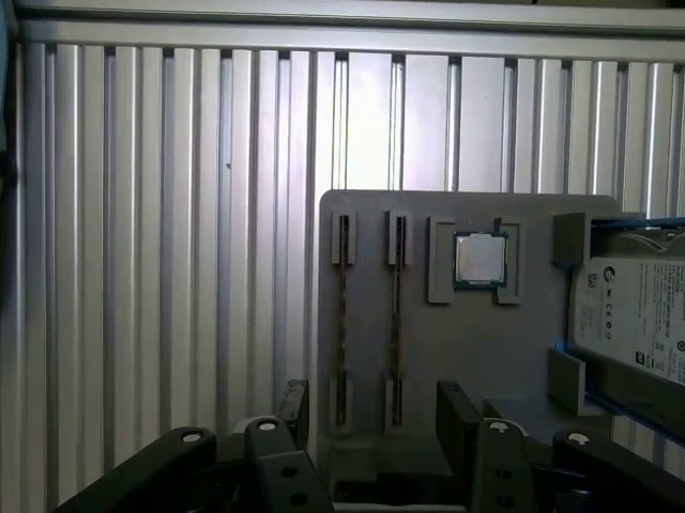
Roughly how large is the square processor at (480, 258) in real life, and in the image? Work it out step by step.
Actual span ≈ 3.6 cm
Opposite edges: (480, 232), (480, 288)
Span in the image = 288 - 232 = 56 px
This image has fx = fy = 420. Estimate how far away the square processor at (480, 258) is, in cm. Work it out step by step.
Depth = focal length × actual span / span in the image = 420 × 3.6 / 56 = 27.0 cm
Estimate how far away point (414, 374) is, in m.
0.29
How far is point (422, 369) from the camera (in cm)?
29.1
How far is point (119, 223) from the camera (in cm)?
28.9
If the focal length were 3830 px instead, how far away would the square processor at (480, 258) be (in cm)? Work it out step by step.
Depth = focal length × actual span / span in the image = 3830 × 3.6 / 56 = 246.2 cm
